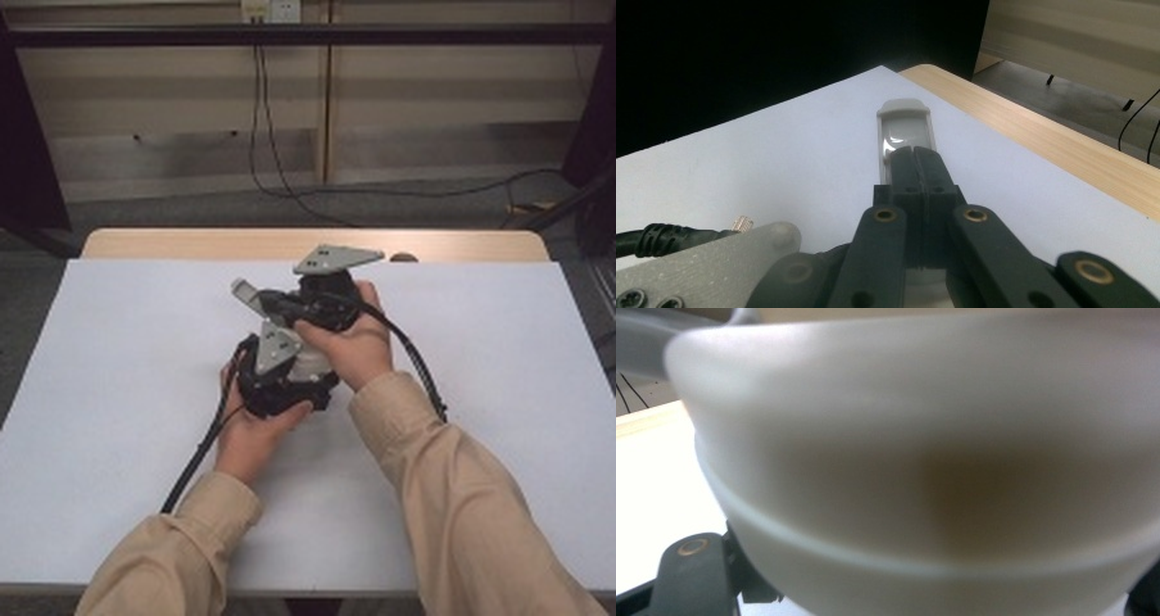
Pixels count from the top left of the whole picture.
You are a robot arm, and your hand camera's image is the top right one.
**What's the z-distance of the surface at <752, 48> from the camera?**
59.6 centimeters

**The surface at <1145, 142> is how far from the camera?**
124.1 centimeters

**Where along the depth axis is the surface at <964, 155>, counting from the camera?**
30.0 centimeters

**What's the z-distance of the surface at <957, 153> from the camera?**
30.4 centimeters

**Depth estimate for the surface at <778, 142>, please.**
34.2 centimeters

